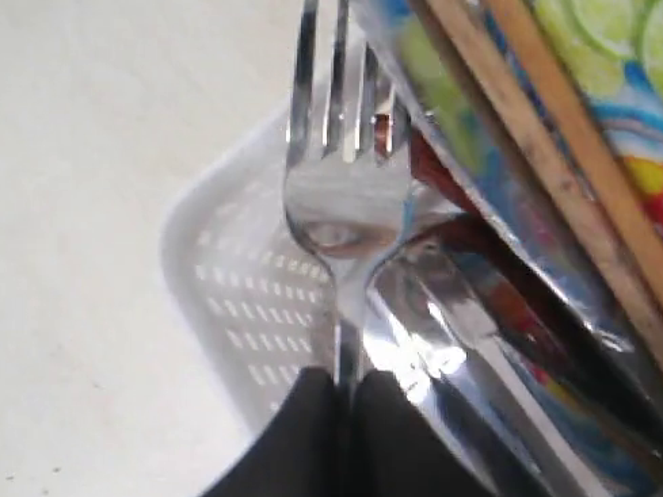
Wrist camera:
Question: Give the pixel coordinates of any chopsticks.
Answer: <548, 180>

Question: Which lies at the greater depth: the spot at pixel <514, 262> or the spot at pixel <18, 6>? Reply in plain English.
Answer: Looking at the spot at pixel <514, 262> and the spot at pixel <18, 6>, the one further back is the spot at pixel <18, 6>.

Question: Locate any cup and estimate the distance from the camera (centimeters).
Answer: No cup in view, so I can't say.

